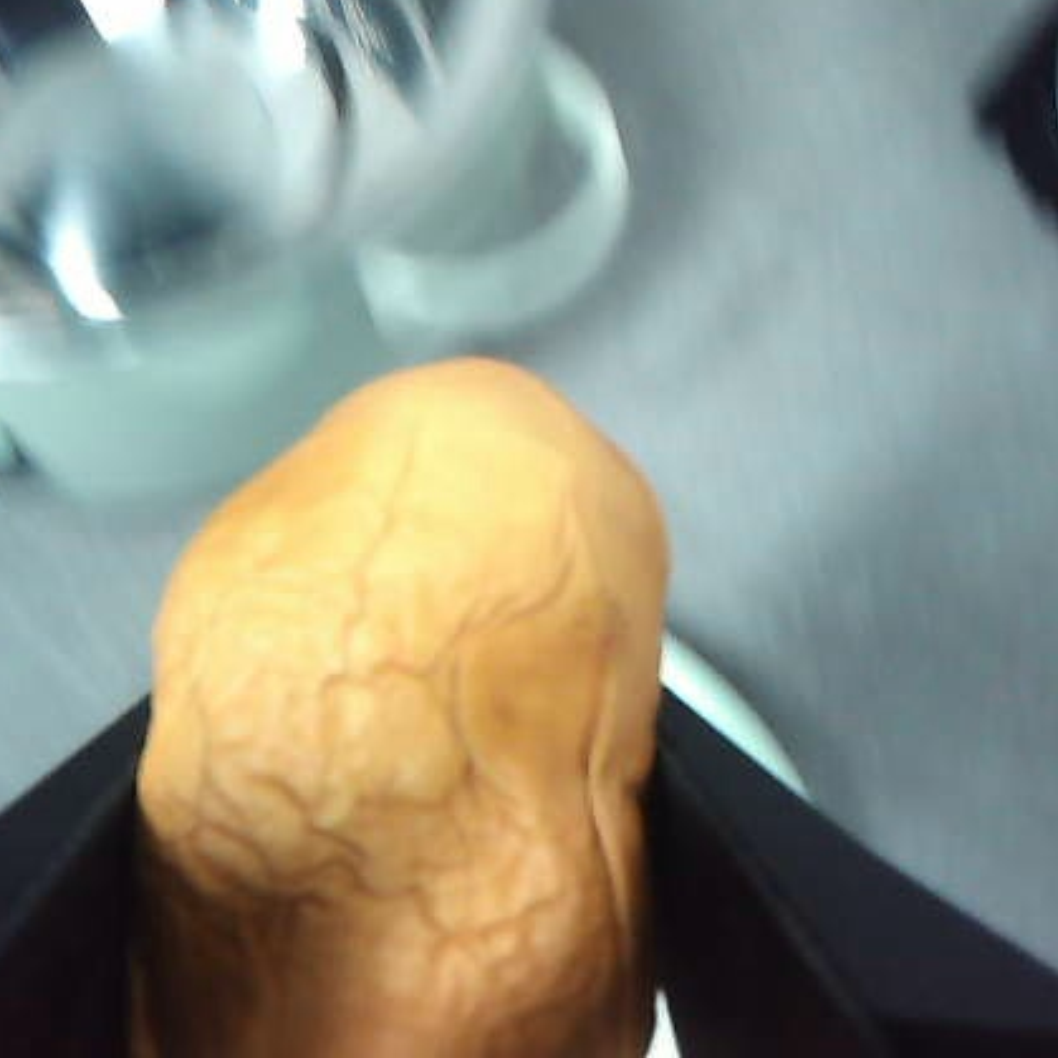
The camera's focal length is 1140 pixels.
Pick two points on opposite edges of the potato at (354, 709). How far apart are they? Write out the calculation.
Actual span ≈ 4.2 cm
Opposite edges: (152, 701), (652, 721)
Span in the image = √((652 − 152)² + (721 − 701)²) = 500 px
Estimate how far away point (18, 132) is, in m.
0.374
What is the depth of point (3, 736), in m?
0.343
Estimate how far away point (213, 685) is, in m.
0.088
